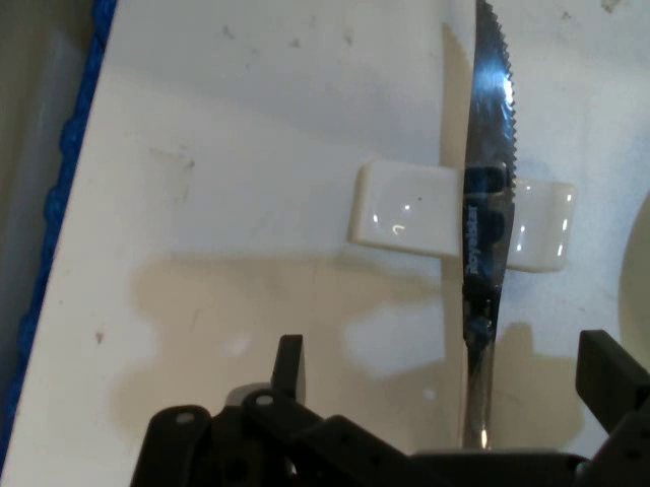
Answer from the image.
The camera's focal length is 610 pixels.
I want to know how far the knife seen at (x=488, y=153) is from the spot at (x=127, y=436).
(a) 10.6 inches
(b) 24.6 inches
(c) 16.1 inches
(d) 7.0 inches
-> (d) 7.0 inches
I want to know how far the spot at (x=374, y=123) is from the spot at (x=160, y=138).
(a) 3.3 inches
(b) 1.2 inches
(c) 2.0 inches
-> (a) 3.3 inches
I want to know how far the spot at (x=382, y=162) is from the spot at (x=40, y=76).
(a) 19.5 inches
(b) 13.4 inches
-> (b) 13.4 inches
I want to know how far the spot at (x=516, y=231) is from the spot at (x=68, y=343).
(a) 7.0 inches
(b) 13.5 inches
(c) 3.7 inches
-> (a) 7.0 inches
